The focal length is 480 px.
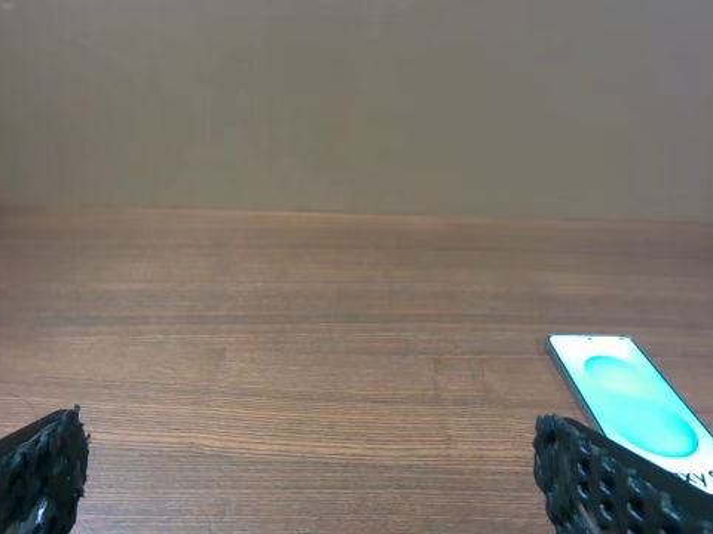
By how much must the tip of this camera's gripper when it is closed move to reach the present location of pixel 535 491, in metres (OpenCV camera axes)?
(0.112, 0.098, 0.193)

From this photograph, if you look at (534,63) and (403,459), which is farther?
(534,63)

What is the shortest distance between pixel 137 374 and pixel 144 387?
1.8 centimetres

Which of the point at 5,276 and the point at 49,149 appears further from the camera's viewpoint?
the point at 49,149

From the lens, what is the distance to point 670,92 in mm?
573

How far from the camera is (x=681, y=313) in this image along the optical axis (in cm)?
46.5

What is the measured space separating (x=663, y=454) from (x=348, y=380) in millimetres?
204

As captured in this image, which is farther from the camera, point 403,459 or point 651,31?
point 651,31

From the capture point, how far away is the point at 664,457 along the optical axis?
0.306m

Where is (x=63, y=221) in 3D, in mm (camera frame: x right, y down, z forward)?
(-369, -57, 576)

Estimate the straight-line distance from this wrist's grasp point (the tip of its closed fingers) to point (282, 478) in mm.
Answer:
213

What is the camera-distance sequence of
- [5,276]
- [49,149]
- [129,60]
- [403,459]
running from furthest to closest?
[49,149] → [129,60] → [5,276] → [403,459]

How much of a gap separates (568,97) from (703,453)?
40.6 cm

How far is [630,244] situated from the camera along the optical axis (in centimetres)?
59.2

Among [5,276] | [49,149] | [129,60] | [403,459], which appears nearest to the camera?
[403,459]

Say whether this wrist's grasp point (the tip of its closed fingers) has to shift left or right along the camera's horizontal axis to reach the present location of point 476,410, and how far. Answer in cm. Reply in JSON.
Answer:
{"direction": "right", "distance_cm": 9.1}

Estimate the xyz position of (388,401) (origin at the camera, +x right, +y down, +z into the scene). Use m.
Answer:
(0.022, 0.095, 0.344)

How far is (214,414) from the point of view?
322 mm

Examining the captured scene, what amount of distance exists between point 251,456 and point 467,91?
46.0 cm

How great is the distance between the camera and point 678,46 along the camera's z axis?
54.8cm

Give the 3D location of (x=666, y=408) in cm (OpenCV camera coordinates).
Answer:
(21.1, 9.7, 34.3)

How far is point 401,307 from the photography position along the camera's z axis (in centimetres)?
45.0

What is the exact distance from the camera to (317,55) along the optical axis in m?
0.538

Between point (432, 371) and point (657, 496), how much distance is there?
0.310 m

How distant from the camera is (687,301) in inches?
19.07

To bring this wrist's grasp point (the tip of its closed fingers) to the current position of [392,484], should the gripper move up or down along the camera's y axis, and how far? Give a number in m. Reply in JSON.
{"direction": "down", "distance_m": 0.094}

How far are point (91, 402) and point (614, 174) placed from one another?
622 millimetres
